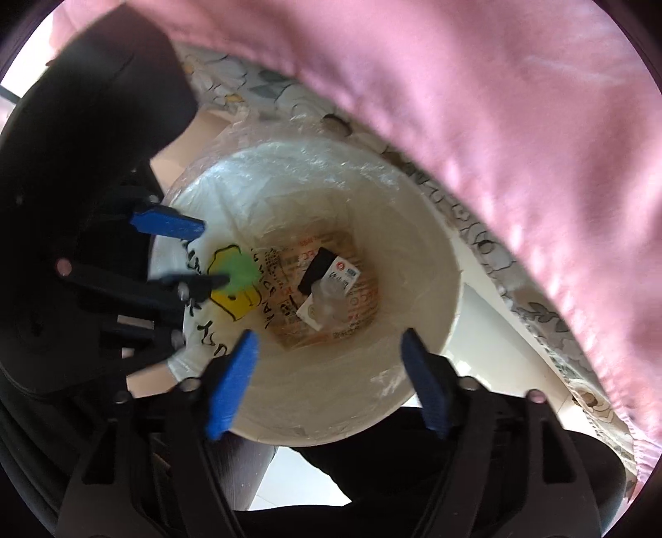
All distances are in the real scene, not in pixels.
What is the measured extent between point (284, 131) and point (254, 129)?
0.024 metres

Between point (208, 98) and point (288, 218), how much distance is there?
0.172 m

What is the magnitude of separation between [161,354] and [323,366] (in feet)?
0.703

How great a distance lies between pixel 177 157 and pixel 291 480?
86.7cm

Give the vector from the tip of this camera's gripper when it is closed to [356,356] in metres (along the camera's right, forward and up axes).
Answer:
(0.028, 0.126, -0.053)

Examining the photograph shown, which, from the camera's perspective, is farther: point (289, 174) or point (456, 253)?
point (289, 174)

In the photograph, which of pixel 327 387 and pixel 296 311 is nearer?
pixel 327 387

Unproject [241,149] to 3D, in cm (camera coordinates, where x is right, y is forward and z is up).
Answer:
(-6.7, 17.1, 9.4)

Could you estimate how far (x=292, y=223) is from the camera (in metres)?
0.325

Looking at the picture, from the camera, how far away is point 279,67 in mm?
65

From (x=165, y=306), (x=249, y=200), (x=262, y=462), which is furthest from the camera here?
(x=262, y=462)

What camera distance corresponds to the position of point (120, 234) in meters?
0.168

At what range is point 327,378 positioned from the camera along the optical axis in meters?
0.240

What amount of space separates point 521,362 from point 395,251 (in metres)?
0.496

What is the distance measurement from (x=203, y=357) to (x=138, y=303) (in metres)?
0.149

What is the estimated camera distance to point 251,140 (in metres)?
0.168

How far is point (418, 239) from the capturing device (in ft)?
0.648

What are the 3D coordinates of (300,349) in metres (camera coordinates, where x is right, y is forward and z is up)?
(-0.041, 0.365, -0.117)

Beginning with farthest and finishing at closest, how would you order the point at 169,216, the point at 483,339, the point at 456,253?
the point at 483,339, the point at 456,253, the point at 169,216

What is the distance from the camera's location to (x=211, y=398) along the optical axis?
70 mm

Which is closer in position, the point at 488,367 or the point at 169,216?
the point at 169,216

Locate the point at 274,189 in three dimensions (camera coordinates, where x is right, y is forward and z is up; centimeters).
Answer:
(-5.0, 22.5, 7.7)

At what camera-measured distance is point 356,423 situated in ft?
0.532

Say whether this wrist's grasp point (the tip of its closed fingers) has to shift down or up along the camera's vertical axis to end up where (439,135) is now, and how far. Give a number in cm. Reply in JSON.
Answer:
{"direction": "up", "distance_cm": 7.3}

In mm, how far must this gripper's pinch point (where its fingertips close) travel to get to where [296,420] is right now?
101

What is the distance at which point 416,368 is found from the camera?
9.3cm

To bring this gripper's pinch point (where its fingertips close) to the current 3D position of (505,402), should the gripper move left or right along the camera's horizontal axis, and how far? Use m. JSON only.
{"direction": "right", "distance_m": 0.062}
